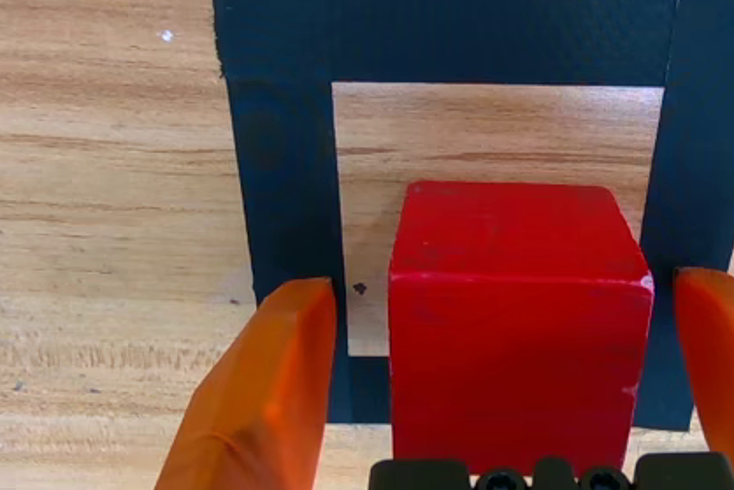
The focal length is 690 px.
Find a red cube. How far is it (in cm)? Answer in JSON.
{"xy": [518, 281], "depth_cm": 10.3}
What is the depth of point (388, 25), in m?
0.125
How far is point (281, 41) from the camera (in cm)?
12.6
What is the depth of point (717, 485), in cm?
7.4
